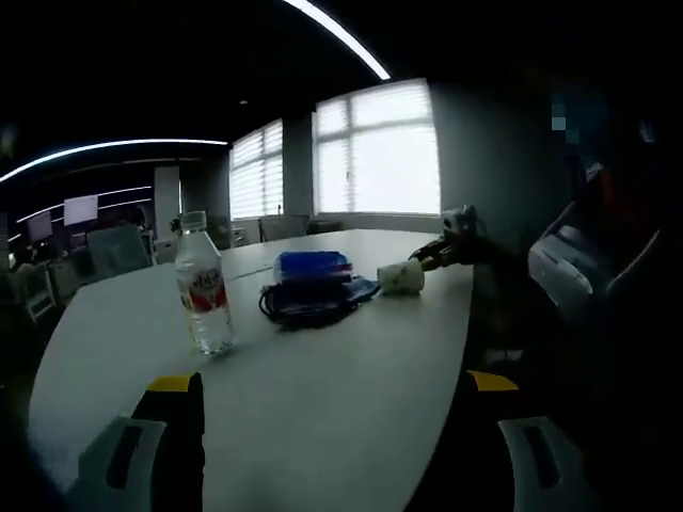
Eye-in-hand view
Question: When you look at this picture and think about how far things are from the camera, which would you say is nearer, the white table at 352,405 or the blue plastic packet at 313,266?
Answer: white table

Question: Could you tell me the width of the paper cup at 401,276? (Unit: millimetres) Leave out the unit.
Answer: 60

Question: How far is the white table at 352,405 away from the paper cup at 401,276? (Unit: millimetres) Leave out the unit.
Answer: 297

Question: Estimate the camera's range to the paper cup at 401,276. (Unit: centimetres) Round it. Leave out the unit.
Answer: 43

